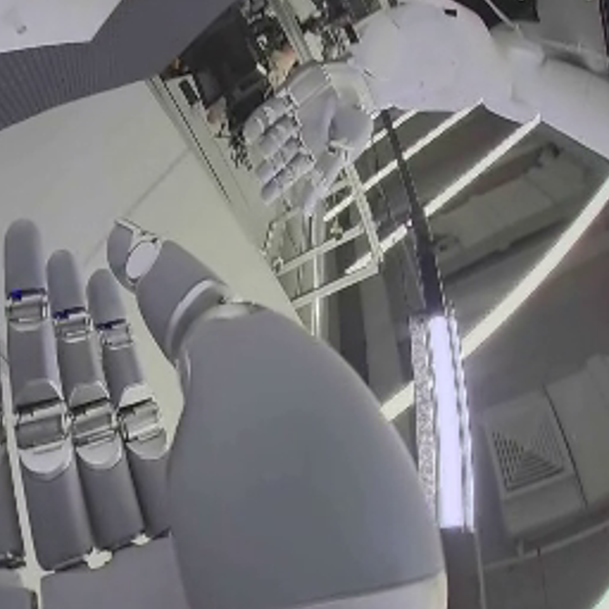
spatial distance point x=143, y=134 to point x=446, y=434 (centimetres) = 136
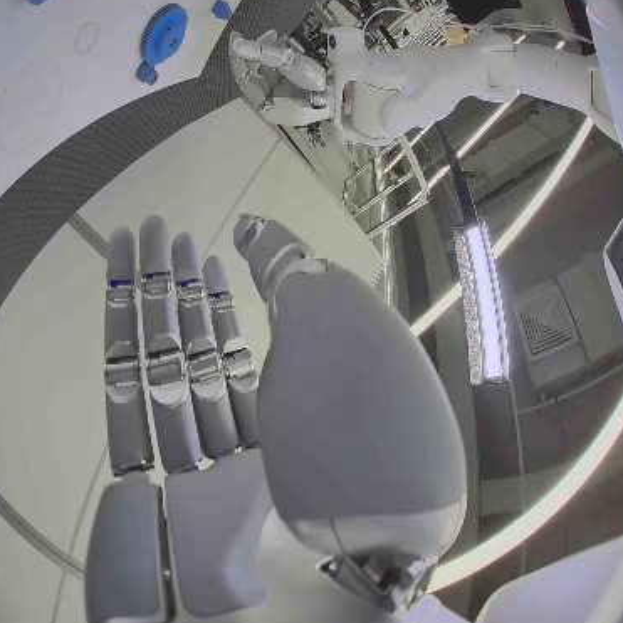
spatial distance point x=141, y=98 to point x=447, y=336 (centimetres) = 270
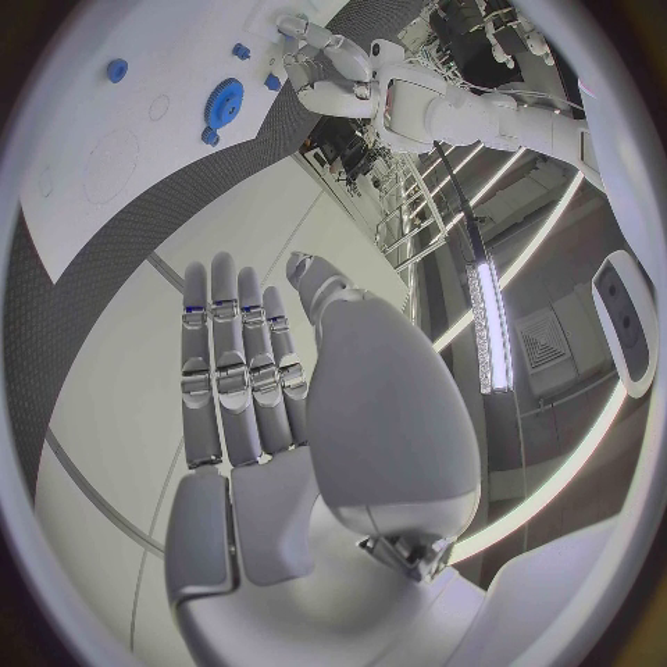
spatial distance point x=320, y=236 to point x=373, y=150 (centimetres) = 113
